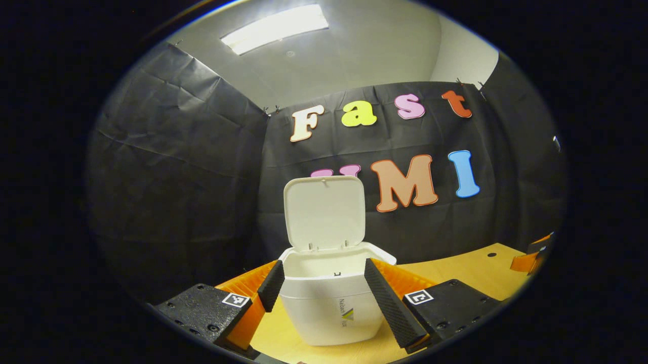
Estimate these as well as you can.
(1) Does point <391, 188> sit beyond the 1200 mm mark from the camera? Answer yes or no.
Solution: no
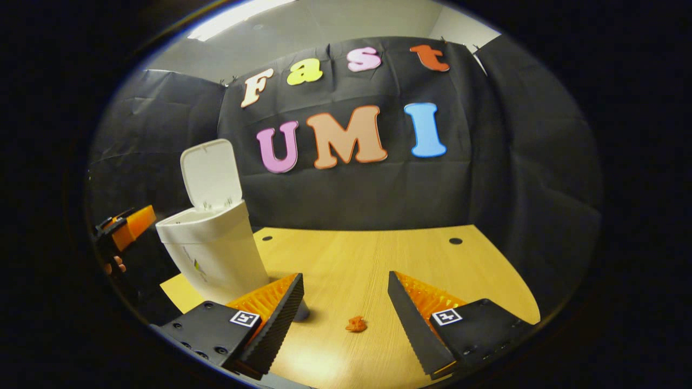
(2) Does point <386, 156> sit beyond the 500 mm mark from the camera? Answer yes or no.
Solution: yes
